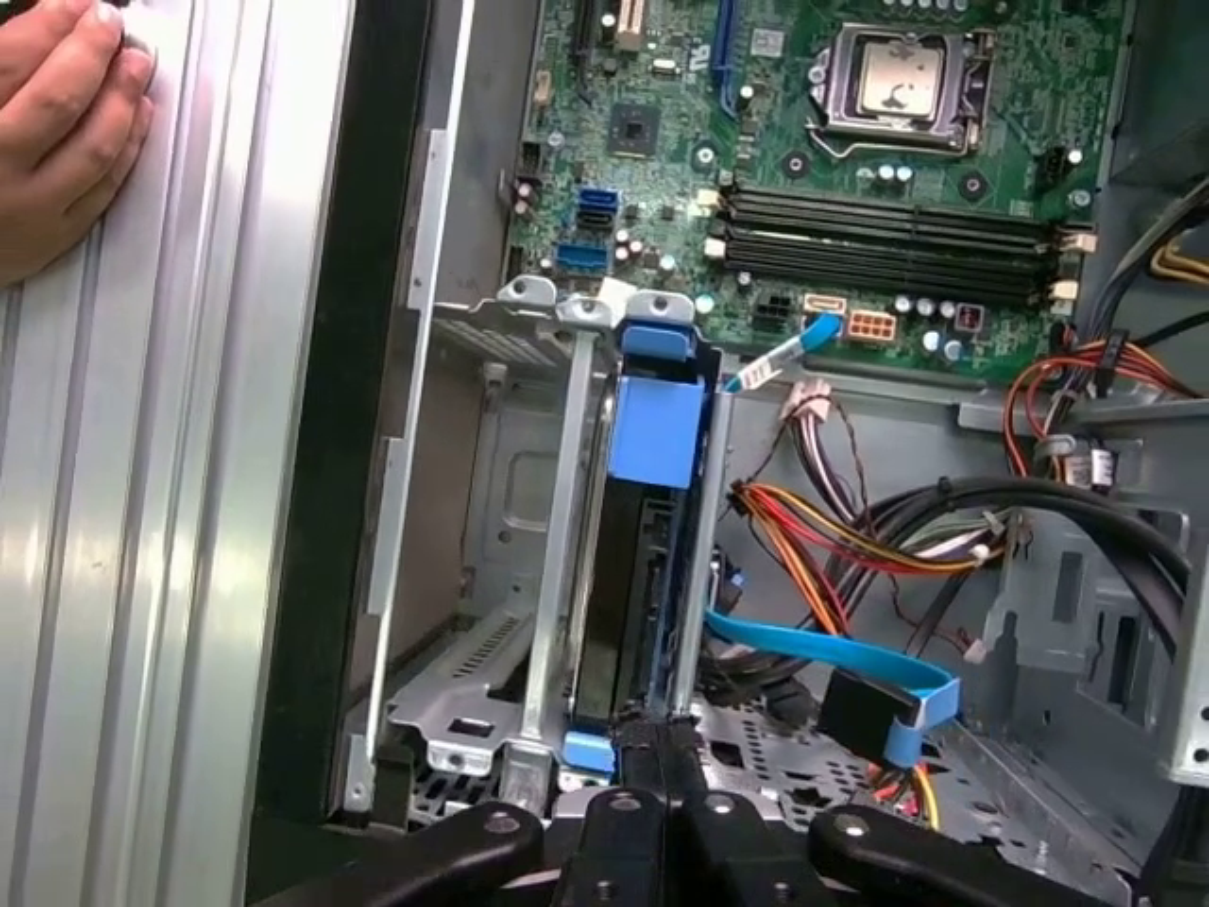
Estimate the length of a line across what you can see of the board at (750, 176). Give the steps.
Real span ~ 23.7 cm
Endpoints: (541, 176), (1096, 176)
Apparent span = 1096 - 541 = 555 px
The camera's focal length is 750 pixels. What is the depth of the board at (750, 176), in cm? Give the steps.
Distance from the camera = focal length * real span / apparent span = 750 * 23.7 / 555 = 32.0 cm
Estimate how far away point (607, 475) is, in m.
0.193
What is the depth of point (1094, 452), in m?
0.273
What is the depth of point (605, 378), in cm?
20.2
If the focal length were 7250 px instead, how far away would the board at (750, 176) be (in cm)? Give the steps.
Distance from the camera = focal length * real span / apparent span = 7250 * 23.7 / 555 = 309.6 cm
